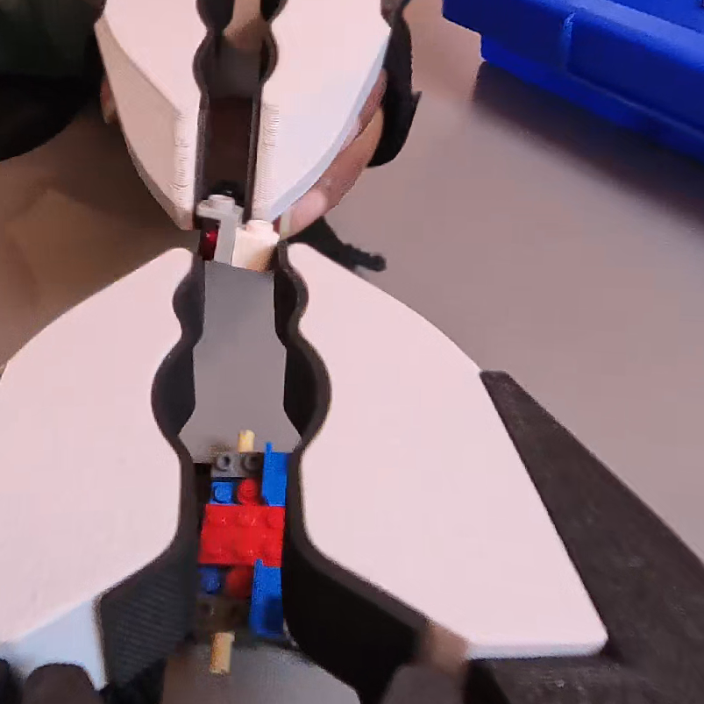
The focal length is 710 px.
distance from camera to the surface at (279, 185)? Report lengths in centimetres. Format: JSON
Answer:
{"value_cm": 13.3}
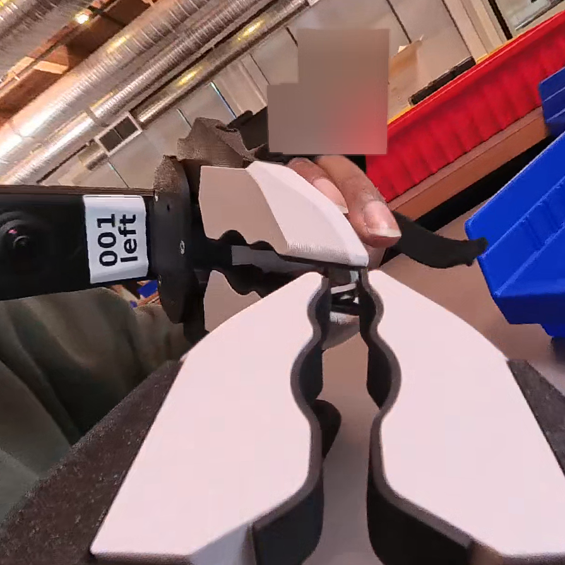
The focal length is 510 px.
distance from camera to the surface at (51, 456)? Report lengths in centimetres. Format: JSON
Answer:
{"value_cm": 33.2}
